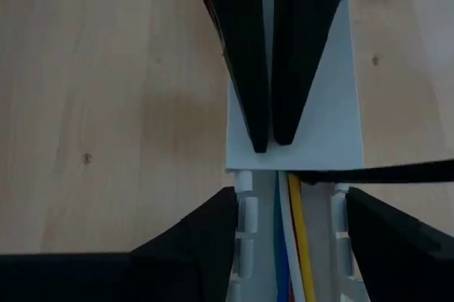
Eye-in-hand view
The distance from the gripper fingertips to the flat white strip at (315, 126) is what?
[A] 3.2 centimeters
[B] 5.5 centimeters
A
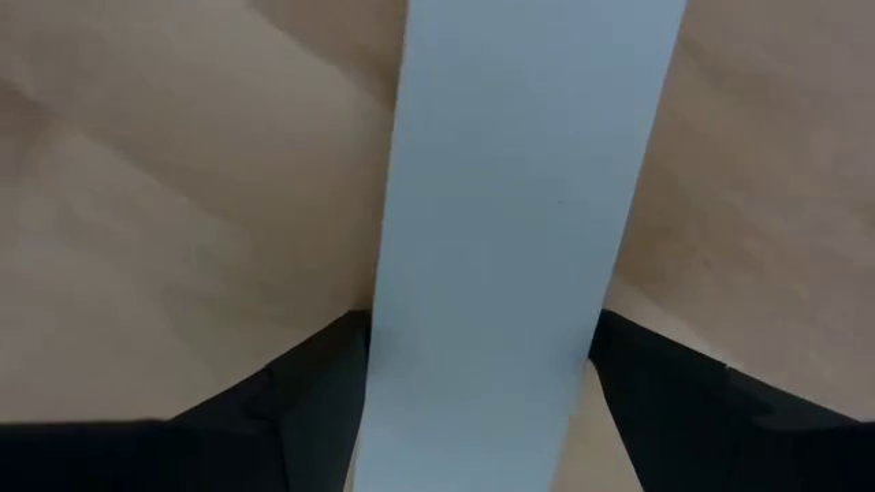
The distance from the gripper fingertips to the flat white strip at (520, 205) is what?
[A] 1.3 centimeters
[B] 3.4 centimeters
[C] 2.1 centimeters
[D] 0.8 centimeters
B
